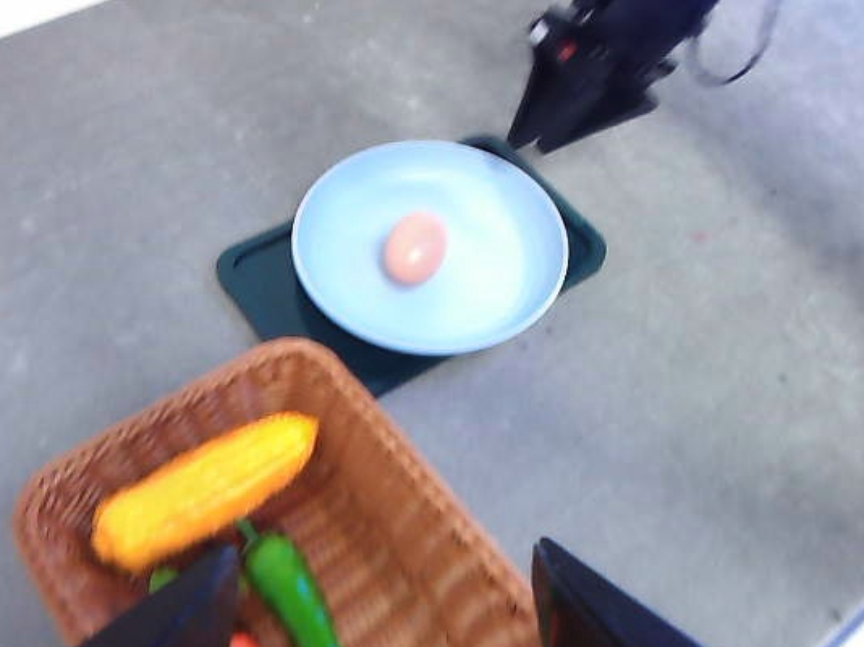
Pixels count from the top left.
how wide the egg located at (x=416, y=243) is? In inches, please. about 2.3 in
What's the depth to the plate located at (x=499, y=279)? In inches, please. about 22.4 in
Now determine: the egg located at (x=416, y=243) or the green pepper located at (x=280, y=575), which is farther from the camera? the egg
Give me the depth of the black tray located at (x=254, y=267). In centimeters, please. about 56.4 cm
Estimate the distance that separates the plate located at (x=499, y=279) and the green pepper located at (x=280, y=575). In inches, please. about 11.4 in
